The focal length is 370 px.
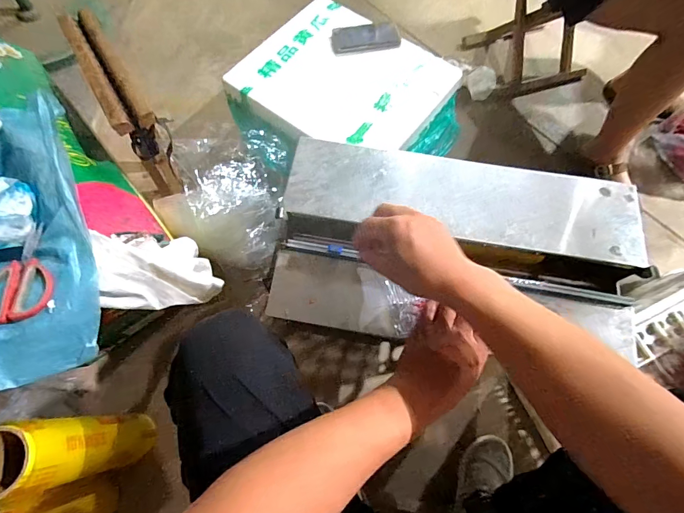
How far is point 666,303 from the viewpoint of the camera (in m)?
0.576

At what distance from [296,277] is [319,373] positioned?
1.378 feet

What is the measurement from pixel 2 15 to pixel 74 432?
1255 millimetres

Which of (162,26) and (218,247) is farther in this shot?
(162,26)

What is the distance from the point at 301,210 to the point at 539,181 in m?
0.345

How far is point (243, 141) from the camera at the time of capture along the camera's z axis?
79.7 cm

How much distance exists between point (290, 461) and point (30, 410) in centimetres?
73.9

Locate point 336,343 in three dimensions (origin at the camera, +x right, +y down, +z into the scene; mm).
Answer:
(-12, 203, 865)

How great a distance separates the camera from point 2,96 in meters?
0.651

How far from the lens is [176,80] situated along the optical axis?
112.9 cm

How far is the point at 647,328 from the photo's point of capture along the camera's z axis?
56.3 centimetres

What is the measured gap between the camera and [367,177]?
53.2cm

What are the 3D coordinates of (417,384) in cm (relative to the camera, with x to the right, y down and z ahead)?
(8.7, 14.7, 42.7)

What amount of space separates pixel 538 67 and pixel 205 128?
1.072 m

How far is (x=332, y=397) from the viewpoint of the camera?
842 mm

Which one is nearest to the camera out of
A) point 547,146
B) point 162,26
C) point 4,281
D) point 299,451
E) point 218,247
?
point 299,451

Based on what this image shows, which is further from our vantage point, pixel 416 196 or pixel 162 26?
pixel 162 26

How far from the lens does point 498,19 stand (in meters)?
1.255

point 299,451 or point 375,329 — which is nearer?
point 299,451

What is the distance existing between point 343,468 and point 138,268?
399mm

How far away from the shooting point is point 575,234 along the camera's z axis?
1.670 ft

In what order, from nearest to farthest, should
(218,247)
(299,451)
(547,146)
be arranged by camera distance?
(299,451), (218,247), (547,146)

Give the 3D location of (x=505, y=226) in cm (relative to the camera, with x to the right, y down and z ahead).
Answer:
(22.6, -4.2, 51.0)
